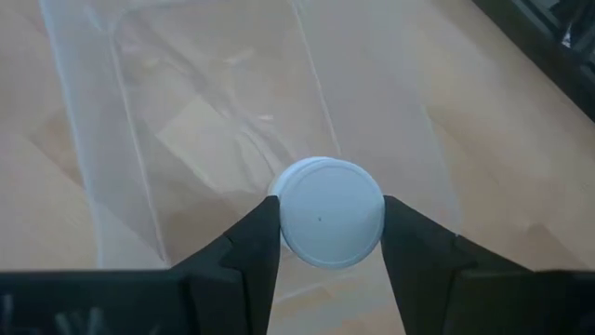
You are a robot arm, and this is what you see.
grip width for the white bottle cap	34mm
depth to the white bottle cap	97mm
